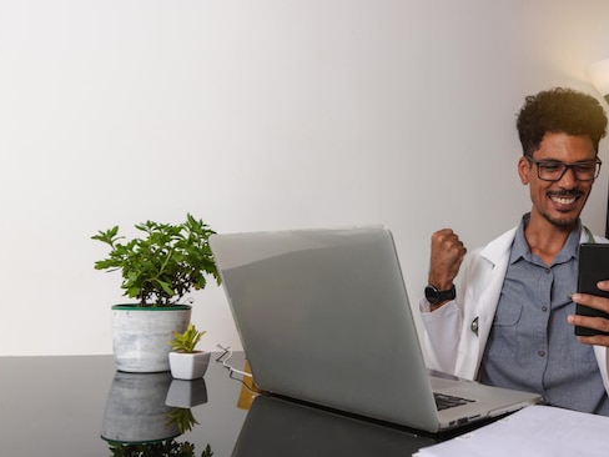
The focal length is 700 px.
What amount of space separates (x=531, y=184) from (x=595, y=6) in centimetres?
158

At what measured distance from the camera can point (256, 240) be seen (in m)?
1.05

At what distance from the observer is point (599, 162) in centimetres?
187

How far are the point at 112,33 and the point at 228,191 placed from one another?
607 mm

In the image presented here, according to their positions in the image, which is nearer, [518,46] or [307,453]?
[307,453]

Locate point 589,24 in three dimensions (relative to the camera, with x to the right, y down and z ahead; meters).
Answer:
(1.29, -0.93, 3.13)

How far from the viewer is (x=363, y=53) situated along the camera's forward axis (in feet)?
8.48

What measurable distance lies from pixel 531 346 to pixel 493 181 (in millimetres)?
1146

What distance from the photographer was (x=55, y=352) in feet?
6.84

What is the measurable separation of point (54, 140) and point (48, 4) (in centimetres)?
40

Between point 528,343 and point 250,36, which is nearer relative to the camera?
point 528,343

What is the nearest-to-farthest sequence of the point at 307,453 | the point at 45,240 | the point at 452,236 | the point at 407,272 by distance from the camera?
the point at 307,453
the point at 452,236
the point at 45,240
the point at 407,272

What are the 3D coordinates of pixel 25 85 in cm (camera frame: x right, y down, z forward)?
(-81, -42, 205)

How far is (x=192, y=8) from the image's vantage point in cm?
227

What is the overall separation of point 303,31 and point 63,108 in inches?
34.4

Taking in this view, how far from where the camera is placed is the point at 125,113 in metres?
2.17

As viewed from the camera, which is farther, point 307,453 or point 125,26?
point 125,26

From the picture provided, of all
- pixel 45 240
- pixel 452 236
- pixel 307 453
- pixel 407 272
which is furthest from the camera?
pixel 407 272

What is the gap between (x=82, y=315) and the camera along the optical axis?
6.94ft

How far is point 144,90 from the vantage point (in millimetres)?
2200

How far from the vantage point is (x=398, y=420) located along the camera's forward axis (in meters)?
0.91

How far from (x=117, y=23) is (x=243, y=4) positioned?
43 cm

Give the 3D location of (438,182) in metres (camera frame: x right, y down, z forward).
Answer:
(0.53, -0.18, 2.73)
